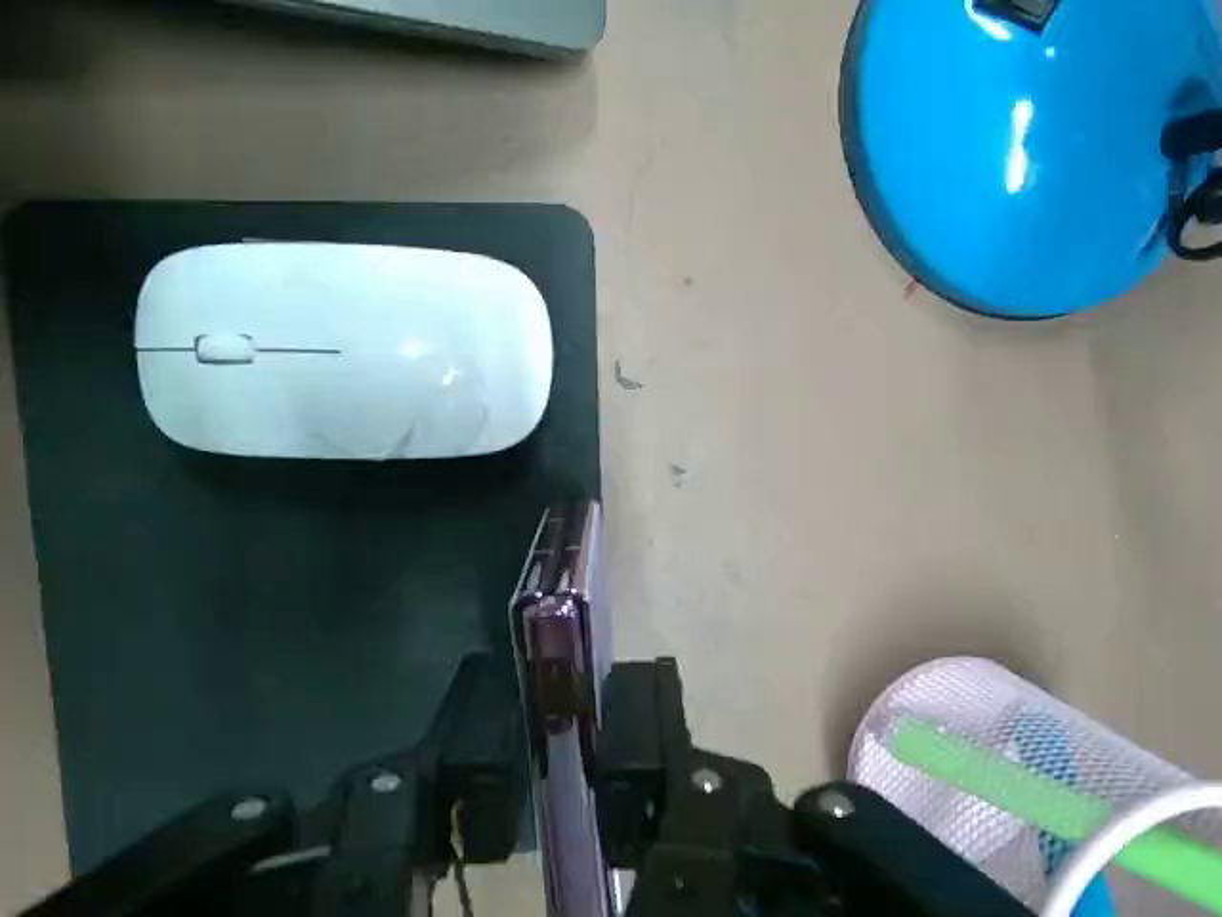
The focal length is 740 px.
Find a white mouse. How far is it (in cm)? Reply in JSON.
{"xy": [277, 348], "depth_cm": 19.3}
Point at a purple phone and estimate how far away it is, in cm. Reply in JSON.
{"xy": [558, 616], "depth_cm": 12.4}
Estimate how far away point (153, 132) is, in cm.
20.4
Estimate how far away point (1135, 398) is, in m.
0.270
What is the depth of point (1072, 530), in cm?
27.1
